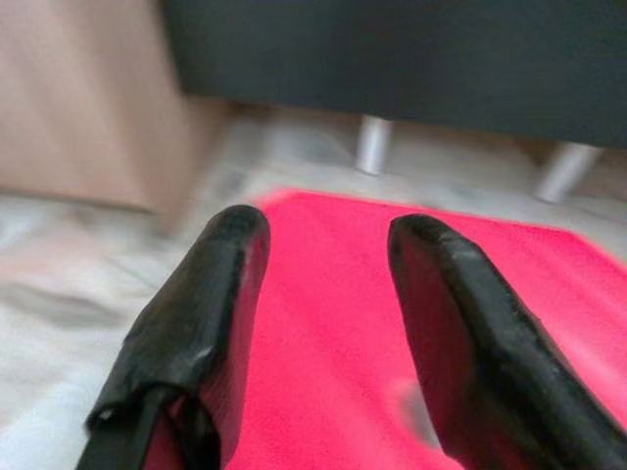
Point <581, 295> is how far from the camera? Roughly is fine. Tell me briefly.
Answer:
I'd say 219 mm.
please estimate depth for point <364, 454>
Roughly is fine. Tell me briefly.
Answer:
It's about 163 mm away.
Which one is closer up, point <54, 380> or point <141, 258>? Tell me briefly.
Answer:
It's point <54, 380>.
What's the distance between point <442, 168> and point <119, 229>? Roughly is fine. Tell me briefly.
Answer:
It's about 722 mm.
